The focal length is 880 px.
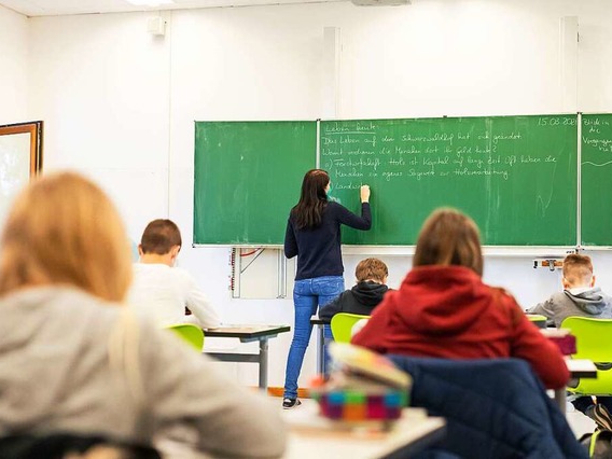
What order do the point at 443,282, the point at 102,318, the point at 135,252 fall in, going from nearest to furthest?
the point at 102,318 < the point at 443,282 < the point at 135,252

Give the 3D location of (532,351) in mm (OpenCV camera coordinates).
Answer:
(583, 314, 2262)

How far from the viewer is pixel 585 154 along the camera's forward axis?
245 inches

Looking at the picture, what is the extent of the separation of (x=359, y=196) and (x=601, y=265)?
183 cm

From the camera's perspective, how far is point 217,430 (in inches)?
46.7

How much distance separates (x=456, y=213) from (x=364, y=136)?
4.35 meters

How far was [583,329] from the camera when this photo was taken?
4.28 metres

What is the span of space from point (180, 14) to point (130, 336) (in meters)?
6.47

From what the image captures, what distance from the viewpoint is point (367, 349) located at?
7.41ft

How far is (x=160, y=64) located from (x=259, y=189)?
57.8 inches

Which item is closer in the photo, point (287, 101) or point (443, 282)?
point (443, 282)

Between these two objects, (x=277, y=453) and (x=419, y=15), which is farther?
(x=419, y=15)

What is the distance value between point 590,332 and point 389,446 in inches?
124

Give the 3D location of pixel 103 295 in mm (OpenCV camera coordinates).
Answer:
(-280, 92, 1224)

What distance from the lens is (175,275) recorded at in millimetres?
3847

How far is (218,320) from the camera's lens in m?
4.15

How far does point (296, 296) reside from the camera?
6266 mm

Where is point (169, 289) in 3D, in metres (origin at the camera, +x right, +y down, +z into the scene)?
(-0.59, 0.26, 3.82)

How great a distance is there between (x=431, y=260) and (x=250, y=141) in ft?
15.2

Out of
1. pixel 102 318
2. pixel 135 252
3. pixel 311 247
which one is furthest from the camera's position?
pixel 135 252

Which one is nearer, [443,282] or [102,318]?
[102,318]

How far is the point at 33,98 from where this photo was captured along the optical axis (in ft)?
25.0

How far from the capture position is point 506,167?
251 inches
